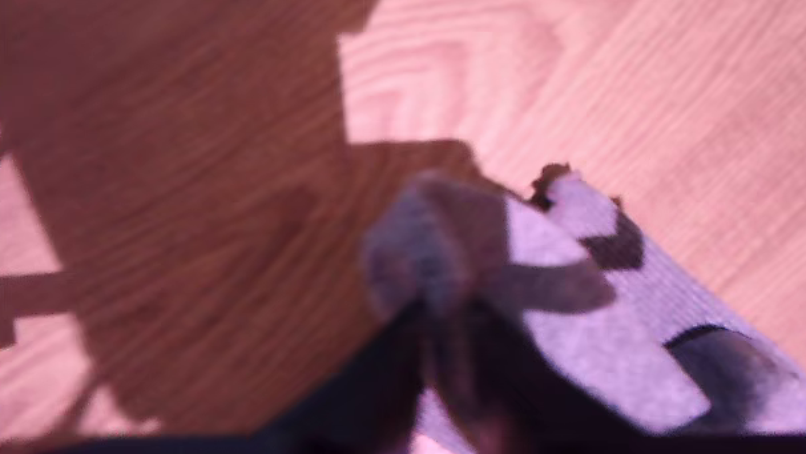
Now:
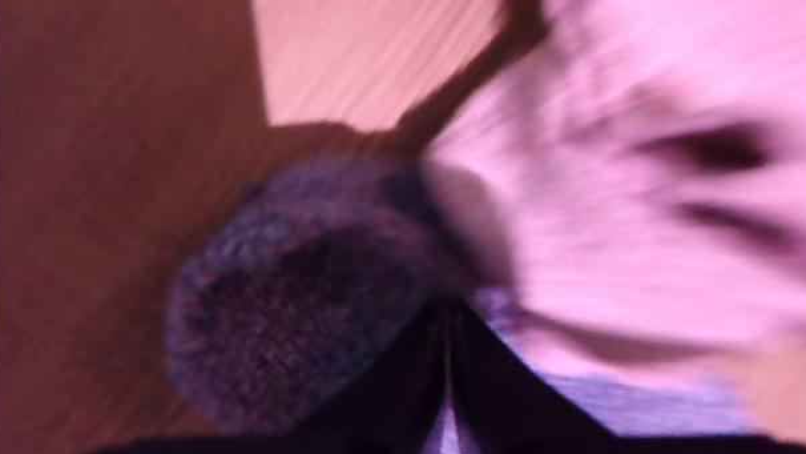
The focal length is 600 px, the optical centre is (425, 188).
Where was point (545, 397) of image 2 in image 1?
on the gripper
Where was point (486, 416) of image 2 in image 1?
on the gripper
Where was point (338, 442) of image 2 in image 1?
on the gripper
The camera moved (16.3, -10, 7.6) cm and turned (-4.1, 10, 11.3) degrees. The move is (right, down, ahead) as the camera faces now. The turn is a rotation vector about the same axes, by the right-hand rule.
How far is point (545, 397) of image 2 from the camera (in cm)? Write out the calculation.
In image 1: it moves with the camera, so can't triangulate
Depth ≈ 8.9 cm
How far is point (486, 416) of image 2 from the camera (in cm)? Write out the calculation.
In image 1: it moves with the camera, so can't triangulate
Depth ≈ 8.5 cm
